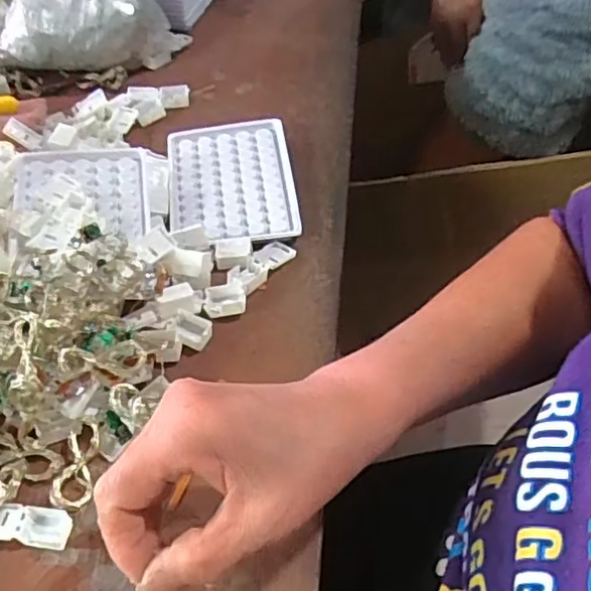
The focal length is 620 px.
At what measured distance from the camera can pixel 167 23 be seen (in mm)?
619

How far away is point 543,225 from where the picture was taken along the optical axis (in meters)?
0.38

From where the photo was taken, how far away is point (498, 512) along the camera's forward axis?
273 mm

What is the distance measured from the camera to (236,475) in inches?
9.01

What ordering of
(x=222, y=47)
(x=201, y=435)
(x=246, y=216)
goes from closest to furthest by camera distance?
(x=201, y=435) → (x=246, y=216) → (x=222, y=47)

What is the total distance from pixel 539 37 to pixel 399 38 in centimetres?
27.8

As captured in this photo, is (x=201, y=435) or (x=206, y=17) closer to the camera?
(x=201, y=435)

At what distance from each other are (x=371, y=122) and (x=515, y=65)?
0.21 m

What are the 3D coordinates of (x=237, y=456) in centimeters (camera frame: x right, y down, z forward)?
(-2.3, 6.0, 22.6)

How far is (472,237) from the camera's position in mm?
681

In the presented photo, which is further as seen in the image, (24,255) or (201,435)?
(24,255)

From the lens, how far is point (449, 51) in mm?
843

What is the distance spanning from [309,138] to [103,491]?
0.39 meters

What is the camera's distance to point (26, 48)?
0.57 meters

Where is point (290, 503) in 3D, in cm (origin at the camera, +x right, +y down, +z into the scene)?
(-0.3, 7.8, 22.9)

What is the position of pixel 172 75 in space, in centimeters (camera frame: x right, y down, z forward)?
(-12.0, -20.7, 59.7)

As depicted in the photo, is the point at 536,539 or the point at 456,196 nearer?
the point at 536,539

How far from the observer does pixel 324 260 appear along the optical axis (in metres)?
0.45

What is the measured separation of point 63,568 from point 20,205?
0.812ft

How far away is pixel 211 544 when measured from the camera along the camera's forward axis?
0.22m

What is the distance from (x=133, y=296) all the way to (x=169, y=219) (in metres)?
0.10

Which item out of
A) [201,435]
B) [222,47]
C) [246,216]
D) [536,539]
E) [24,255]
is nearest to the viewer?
[201,435]

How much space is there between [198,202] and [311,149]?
115 millimetres
